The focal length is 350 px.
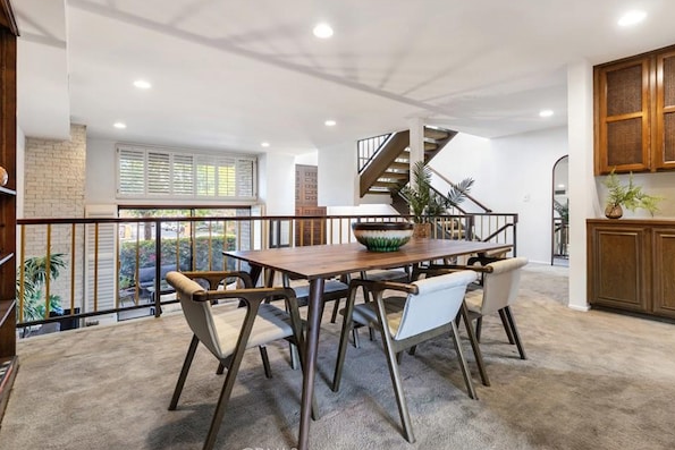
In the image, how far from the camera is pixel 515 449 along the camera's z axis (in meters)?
1.37

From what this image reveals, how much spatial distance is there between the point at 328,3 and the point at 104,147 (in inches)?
238

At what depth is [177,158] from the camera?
7.30m

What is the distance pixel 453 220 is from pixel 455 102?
2090 millimetres

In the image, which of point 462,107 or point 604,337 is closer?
point 604,337

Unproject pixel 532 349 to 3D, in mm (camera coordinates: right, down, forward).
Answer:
(1329, 848, 2339)

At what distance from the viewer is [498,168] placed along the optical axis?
662cm

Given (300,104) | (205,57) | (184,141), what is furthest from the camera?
(184,141)

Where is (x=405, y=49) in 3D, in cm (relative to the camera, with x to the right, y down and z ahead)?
(59, -151, 296)

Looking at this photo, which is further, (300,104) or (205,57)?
(300,104)

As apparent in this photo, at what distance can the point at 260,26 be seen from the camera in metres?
2.62

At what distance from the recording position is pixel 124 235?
22.3 ft

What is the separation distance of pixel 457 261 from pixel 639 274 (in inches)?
90.2

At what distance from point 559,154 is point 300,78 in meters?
4.64

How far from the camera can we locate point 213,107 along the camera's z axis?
4.62 metres

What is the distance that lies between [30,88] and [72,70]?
15.9 inches

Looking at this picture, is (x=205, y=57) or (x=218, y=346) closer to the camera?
(x=218, y=346)

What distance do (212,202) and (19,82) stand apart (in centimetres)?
464

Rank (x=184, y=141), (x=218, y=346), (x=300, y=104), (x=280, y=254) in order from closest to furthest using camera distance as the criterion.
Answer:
(x=218, y=346), (x=280, y=254), (x=300, y=104), (x=184, y=141)

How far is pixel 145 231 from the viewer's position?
23.0 feet

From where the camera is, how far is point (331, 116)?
507cm

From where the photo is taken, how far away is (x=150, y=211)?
7003 millimetres

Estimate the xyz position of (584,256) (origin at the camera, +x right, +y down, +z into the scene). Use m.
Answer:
(2.38, 0.30, 3.28)
